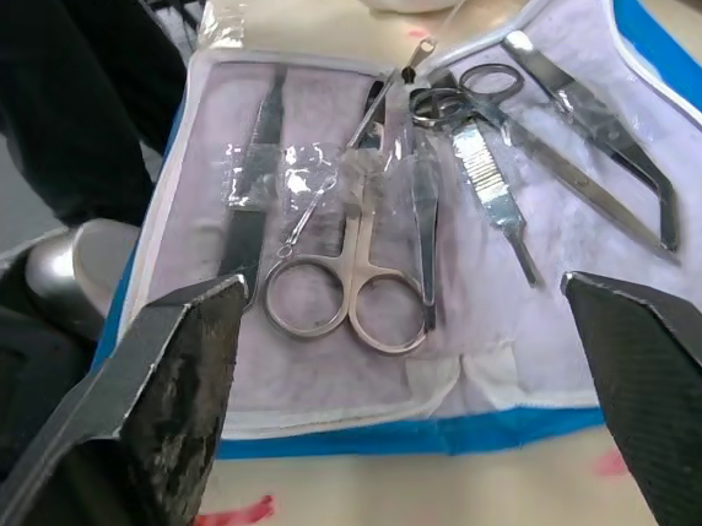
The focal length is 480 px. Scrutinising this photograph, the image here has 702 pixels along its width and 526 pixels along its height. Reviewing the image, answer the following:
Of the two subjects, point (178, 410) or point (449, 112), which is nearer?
point (178, 410)

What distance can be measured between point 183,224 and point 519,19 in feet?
0.512

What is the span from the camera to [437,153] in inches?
6.10

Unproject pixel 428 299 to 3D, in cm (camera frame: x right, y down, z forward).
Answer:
(2.0, 0.9, 12.2)

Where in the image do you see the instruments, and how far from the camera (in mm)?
[361,256], 133 mm

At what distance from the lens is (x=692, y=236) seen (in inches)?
4.66

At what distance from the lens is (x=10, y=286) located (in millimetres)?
315

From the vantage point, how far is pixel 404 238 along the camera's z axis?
0.135 m

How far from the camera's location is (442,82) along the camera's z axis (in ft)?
0.588

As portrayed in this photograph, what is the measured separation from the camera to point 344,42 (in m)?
0.215

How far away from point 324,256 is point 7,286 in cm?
28.2

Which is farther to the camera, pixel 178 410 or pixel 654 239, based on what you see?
pixel 654 239

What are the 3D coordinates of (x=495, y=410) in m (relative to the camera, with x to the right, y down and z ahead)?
(0.031, 0.031, 0.103)

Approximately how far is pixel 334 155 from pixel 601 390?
108 millimetres

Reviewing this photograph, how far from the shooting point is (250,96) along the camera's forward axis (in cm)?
19.2

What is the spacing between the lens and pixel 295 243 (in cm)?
14.0

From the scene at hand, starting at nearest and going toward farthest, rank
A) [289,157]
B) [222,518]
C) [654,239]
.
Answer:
1. [222,518]
2. [654,239]
3. [289,157]
